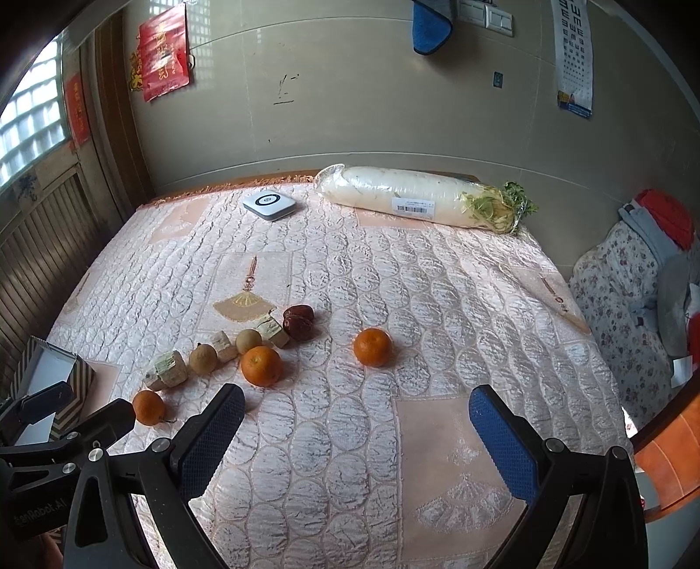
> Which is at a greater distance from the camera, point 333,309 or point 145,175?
point 145,175
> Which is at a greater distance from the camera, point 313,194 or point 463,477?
point 313,194
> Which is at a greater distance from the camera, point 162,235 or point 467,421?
point 162,235
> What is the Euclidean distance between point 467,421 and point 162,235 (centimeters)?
~53.3 centimetres
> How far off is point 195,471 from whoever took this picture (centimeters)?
~6.2 centimetres
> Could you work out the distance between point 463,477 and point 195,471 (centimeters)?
~18.2 centimetres
